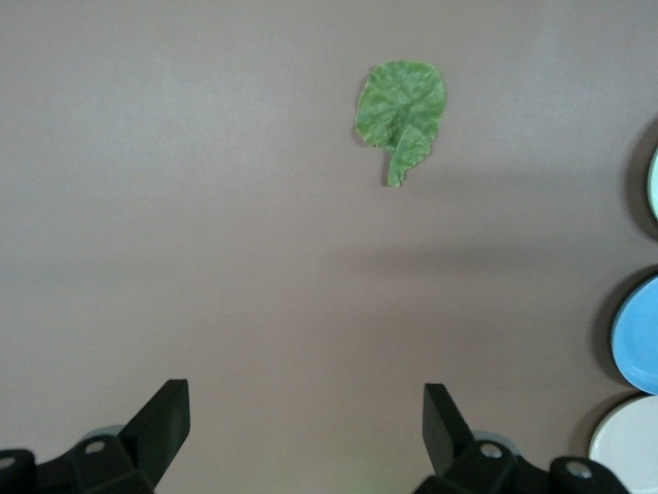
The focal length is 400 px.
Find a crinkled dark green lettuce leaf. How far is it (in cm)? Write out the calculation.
Pixel: (403, 97)
Edge pixels: (358, 108), (436, 134)
Apparent size = √((436 - 358)² + (134 - 108)²) = 82 px
Physical size ≈ 10.3 cm
Depth = focal length × physical size / apparent size = 400 × 10.3 / 82 = 50.2 cm
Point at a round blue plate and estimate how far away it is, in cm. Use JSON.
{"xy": [635, 323], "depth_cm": 55.4}
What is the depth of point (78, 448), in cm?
10.6
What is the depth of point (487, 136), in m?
0.504
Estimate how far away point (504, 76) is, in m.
0.486
